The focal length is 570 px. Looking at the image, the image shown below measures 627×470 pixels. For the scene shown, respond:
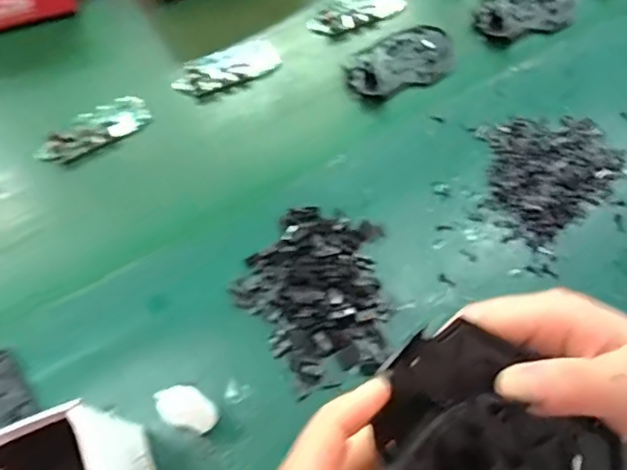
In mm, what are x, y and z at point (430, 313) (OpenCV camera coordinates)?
(89, 58, 424)

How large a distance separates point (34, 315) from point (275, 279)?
19.1cm

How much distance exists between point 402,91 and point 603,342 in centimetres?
35.6

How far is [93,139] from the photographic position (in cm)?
55.7

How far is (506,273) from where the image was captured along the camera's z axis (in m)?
0.428

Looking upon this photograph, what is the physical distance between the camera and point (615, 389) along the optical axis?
0.679 feet

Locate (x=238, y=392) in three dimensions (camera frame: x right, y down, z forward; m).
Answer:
(-0.050, 0.109, 0.421)

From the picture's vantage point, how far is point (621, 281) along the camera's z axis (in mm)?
410

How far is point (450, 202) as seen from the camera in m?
0.462

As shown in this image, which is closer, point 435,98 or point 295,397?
point 295,397

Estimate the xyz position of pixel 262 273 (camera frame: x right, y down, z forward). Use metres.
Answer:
(-0.037, 0.029, 0.454)

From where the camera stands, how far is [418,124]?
1.642ft

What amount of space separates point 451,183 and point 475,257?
6.9 centimetres

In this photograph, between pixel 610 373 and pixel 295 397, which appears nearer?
pixel 610 373

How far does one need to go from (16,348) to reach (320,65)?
0.346 m

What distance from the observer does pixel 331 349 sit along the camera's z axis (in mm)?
419

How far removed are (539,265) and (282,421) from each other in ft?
0.725

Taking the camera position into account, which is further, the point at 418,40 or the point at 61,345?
the point at 418,40

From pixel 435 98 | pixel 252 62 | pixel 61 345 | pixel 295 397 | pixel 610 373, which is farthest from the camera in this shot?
pixel 252 62

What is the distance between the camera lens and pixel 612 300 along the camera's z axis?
0.406m

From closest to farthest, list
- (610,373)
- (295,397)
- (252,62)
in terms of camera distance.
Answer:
1. (610,373)
2. (295,397)
3. (252,62)

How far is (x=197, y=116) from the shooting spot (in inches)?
21.90

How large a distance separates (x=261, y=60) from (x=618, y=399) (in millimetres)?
467
